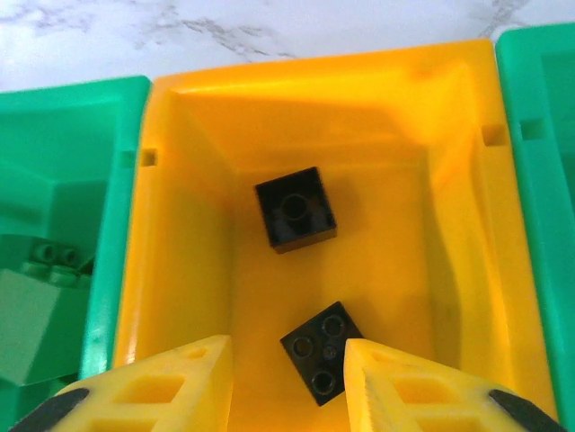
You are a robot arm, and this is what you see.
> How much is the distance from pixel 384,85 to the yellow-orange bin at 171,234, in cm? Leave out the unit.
9.1
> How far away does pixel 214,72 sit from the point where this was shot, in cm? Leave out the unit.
12.6
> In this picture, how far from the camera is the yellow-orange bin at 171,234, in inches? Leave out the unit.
4.9
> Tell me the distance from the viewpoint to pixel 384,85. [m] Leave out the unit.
0.123
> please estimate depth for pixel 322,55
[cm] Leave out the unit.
21.2
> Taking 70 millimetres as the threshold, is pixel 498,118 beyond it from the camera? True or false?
True.
